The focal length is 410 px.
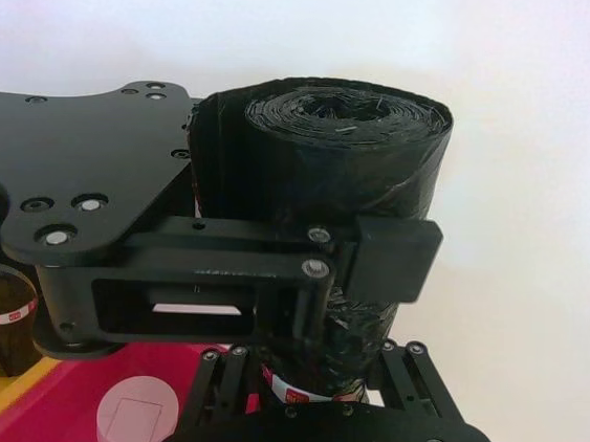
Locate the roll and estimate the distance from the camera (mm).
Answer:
[329,174], 86 mm

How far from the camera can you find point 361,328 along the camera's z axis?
0.109 meters

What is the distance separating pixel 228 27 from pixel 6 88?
0.195m

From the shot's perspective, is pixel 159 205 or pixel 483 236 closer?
pixel 159 205

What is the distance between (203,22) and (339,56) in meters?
0.078

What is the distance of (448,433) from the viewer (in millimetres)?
102

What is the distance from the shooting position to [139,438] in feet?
0.813

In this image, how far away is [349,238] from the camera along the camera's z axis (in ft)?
0.287

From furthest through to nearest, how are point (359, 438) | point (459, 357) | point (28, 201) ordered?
1. point (459, 357)
2. point (359, 438)
3. point (28, 201)

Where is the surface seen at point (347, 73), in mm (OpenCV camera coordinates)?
(27, -75, 209)

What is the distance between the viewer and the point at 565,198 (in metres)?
0.197

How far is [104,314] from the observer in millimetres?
74

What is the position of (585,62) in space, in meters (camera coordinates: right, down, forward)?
(0.123, -0.067, 0.174)

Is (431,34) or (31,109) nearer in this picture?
(31,109)

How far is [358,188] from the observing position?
8.7cm

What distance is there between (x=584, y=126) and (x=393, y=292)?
15.2cm

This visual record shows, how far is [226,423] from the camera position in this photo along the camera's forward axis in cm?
10.7

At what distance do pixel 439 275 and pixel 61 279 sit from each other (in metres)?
0.214
